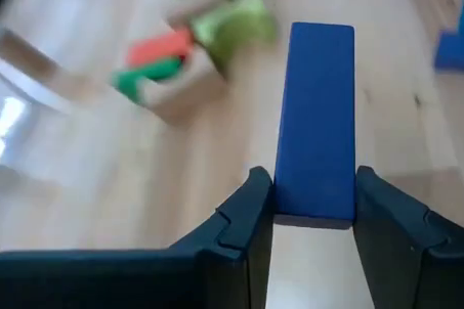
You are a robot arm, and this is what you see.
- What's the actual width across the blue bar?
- That'd be about 2.3 cm.
